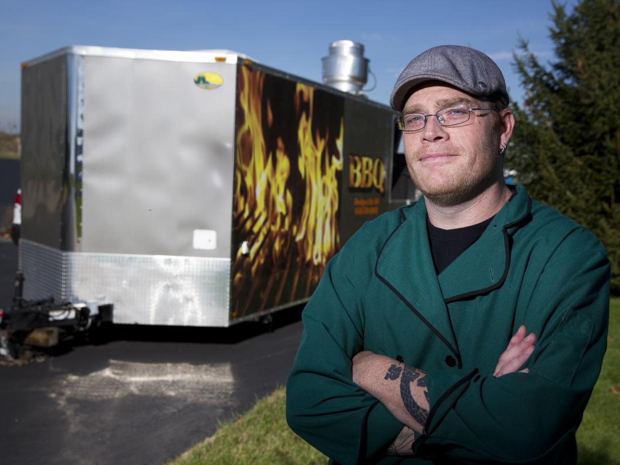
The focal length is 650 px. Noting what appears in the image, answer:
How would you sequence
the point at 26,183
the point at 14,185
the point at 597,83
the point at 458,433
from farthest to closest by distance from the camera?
the point at 14,185 > the point at 597,83 > the point at 26,183 > the point at 458,433

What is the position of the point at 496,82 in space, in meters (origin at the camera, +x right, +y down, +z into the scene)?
(0.56, -0.45, 1.93)

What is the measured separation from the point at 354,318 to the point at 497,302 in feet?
1.48

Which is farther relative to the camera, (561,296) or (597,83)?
(597,83)

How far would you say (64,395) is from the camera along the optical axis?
549 cm

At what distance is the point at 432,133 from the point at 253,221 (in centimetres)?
504

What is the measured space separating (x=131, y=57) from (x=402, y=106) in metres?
4.87

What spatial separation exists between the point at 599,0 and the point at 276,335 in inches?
310

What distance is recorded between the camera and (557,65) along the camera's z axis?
1143cm

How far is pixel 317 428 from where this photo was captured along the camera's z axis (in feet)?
6.05

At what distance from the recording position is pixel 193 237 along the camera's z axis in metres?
6.59

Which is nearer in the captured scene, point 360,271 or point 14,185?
point 360,271

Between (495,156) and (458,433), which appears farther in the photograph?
(495,156)

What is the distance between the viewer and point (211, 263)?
21.7ft

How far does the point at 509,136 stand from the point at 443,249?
44 centimetres

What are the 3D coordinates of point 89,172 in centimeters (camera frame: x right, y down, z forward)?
(-219, -60, 646)

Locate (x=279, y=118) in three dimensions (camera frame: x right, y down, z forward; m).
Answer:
(-0.34, -1.25, 7.12)

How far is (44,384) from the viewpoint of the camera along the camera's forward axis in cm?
577

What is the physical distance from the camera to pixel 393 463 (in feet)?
5.91

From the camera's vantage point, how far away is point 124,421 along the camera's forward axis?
496 centimetres

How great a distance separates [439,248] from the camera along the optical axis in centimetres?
204

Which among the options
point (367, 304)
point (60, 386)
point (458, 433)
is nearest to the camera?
point (458, 433)

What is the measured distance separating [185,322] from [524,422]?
541cm
